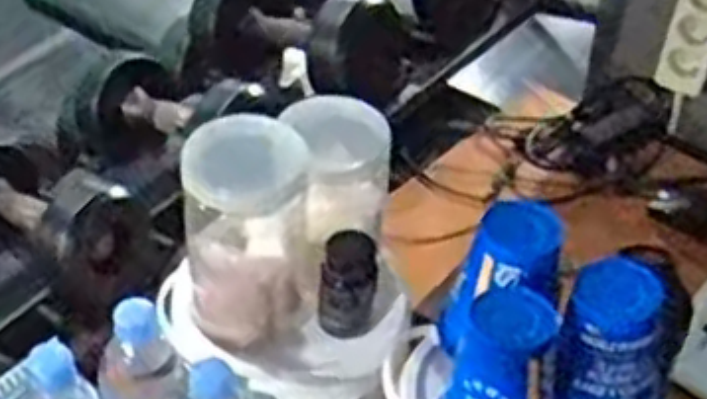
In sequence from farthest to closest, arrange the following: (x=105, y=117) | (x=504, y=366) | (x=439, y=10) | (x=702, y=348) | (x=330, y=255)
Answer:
1. (x=439, y=10)
2. (x=105, y=117)
3. (x=702, y=348)
4. (x=330, y=255)
5. (x=504, y=366)

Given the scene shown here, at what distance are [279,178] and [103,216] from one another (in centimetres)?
32.3

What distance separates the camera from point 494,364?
0.773 metres

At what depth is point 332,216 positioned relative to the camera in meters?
0.906

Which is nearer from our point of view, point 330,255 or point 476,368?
point 476,368

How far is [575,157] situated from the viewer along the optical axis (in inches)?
59.29

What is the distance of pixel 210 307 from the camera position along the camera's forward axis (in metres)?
0.881

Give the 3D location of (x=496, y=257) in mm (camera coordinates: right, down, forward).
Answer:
(103, 42, 826)

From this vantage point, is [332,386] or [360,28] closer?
[332,386]

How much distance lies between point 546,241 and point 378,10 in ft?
2.373

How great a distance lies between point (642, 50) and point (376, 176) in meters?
0.874

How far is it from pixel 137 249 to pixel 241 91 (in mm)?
232

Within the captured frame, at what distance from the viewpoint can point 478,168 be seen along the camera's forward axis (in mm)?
1468

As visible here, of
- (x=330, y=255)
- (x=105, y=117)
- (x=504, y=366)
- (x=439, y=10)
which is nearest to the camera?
(x=504, y=366)

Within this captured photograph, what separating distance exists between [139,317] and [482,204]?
2.203 feet

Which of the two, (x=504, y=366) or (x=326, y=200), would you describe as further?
(x=326, y=200)

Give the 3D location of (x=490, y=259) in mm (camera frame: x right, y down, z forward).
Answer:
(98, 44, 822)

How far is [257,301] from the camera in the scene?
2.826ft

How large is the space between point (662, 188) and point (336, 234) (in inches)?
26.18

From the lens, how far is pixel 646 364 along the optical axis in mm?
813

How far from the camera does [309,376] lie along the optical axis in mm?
894

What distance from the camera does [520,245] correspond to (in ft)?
2.750

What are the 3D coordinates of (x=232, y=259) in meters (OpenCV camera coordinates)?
(-0.092, 0.046, 0.850)
